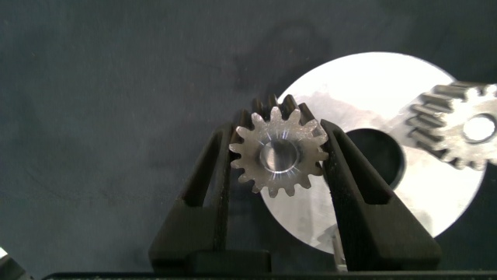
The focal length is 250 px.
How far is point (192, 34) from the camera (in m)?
0.16
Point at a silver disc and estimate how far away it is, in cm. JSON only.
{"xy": [359, 92], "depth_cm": 14.3}
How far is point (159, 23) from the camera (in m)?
0.16
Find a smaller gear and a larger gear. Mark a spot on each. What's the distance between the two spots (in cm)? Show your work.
Smaller gear: pixel (454, 120), depth ≈ 11.7 cm
Larger gear: pixel (280, 151), depth ≈ 10.3 cm
Difference in the image plane ≈ 8.4 cm
Depth difference = 11.7 - 10.3 = 1.4 cm
Distance = sqrt(difference in the image plane^2 + depth difference^2) = sqrt(8.4^2 + 1.4^2) = 8.5 cm
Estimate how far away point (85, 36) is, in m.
0.17
